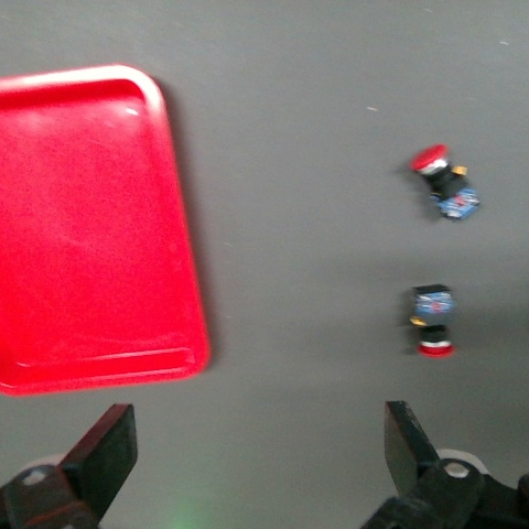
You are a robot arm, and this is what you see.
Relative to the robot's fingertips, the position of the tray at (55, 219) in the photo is higher.
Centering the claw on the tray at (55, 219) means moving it 24.5 cm to the left and 9.0 cm up.
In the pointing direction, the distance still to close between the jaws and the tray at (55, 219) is 30.9 cm.
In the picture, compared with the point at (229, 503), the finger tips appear higher.
